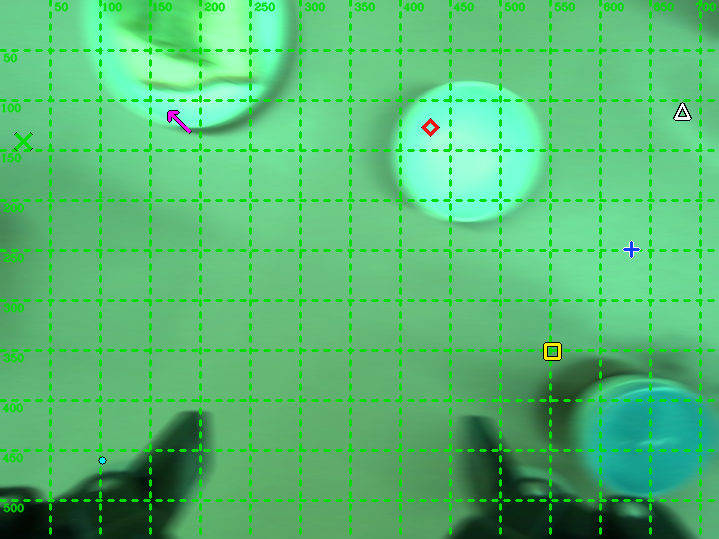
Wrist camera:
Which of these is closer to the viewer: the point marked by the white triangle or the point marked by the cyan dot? That's the point marked by the white triangle.
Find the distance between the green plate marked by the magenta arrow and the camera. It's about 471 mm away.
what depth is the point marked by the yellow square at That's 524 mm.
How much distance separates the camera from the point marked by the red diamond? About 457 mm.
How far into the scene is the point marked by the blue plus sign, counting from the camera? Around 501 mm.
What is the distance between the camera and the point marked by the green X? 490 mm from the camera.
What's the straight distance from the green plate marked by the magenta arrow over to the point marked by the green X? Roughly 178 mm.
